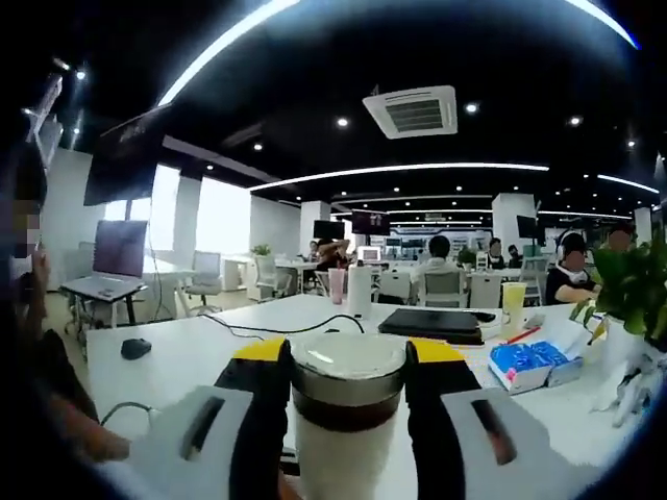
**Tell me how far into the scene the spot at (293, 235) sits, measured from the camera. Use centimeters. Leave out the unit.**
679.4

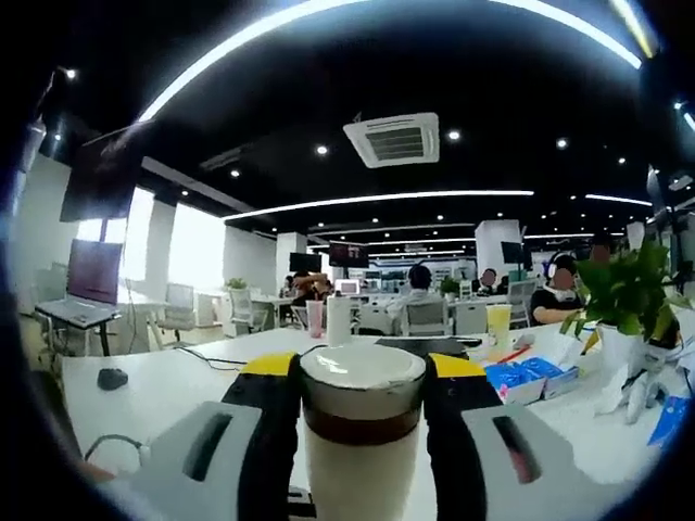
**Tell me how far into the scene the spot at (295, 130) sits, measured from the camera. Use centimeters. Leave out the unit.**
253.9

